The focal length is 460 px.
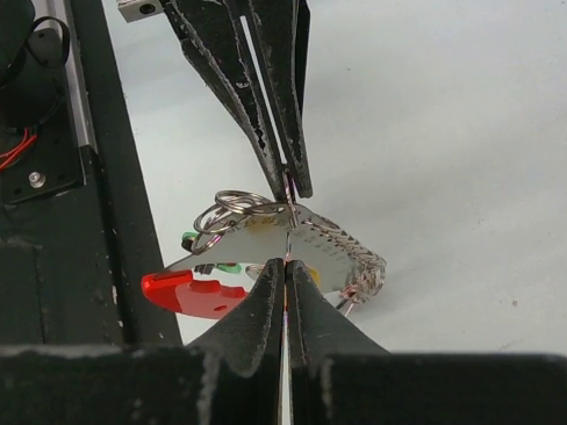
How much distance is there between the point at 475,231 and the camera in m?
0.366

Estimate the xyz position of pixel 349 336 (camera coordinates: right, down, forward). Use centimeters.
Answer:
(1.2, 2.3, 8.3)

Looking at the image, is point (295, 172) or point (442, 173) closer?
point (295, 172)

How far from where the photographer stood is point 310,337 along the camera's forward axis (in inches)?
3.28

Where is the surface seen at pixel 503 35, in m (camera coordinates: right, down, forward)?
(0.218, -0.175, 0.445)

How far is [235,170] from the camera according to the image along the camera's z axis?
40.6 cm

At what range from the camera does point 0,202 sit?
0.405 m

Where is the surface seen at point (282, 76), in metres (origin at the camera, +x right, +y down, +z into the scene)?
(0.000, -0.044, 0.148)

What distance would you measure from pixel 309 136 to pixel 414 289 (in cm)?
16.4

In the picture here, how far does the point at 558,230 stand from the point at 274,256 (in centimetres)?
28.5

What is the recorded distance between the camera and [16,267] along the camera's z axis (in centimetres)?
37.7

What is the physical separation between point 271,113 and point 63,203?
0.308 m

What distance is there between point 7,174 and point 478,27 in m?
0.471

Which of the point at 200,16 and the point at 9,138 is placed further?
the point at 9,138

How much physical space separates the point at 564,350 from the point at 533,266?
64 mm

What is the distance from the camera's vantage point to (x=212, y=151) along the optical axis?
416mm

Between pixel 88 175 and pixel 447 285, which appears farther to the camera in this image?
pixel 88 175

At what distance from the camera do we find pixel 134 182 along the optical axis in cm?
41.5

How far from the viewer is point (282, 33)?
0.467 ft

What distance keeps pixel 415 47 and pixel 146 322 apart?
0.357m

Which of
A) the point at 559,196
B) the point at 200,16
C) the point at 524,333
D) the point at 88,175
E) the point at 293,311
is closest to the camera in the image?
the point at 293,311

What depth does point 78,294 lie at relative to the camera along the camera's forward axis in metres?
0.365

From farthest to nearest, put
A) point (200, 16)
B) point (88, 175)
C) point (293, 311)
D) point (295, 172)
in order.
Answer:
point (88, 175), point (295, 172), point (200, 16), point (293, 311)
